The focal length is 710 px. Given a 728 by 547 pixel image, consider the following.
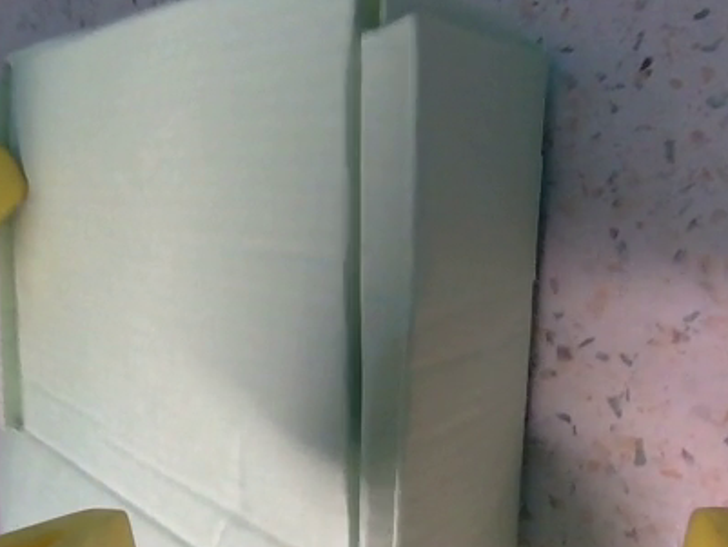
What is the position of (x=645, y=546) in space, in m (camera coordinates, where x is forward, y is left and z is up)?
(0.117, -0.048, -0.046)

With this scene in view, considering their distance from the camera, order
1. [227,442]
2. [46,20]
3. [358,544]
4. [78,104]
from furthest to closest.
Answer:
[46,20] → [78,104] → [227,442] → [358,544]

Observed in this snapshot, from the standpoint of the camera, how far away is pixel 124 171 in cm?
14.6

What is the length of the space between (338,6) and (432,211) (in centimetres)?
3.1

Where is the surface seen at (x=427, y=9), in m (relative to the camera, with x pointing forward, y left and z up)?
(0.103, -0.009, 0.038)

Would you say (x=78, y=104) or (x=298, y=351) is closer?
(x=298, y=351)

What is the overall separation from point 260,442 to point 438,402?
31mm

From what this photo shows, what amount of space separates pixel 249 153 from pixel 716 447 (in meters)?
0.087

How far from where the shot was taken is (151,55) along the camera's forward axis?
136mm

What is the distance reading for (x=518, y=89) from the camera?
0.364 feet

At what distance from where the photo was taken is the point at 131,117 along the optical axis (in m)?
0.143

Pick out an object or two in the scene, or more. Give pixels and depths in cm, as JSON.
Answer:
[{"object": "paper box", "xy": [440, 309], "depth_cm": 10.0}]

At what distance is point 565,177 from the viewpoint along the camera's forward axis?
123 millimetres

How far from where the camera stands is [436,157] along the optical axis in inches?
3.75

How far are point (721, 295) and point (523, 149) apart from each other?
3.8 cm

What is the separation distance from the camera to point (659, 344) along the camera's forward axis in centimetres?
11.3

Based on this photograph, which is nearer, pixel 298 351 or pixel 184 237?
pixel 298 351

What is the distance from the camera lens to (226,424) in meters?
0.122
